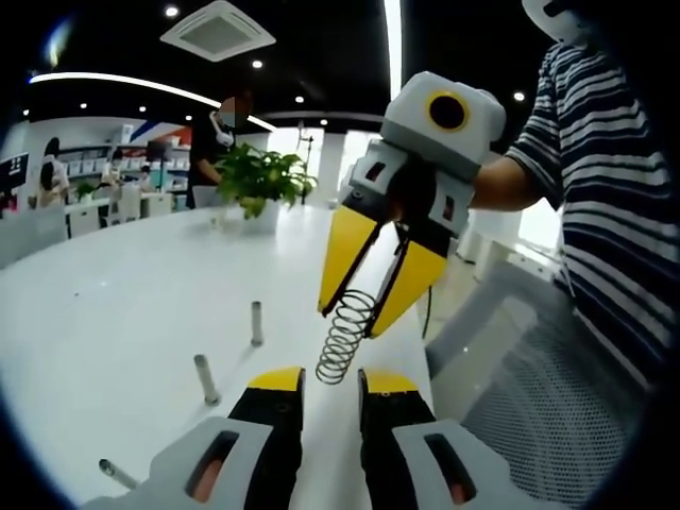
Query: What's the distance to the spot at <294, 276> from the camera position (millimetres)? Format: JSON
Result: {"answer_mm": 466}
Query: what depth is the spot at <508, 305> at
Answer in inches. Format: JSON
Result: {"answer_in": 8.4}
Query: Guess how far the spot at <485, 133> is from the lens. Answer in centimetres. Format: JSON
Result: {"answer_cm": 10.3}
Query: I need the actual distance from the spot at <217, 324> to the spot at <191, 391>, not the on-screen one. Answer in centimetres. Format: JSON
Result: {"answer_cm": 12.0}
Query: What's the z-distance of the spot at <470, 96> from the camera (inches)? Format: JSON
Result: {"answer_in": 3.7}
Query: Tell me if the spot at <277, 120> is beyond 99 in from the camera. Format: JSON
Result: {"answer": true}
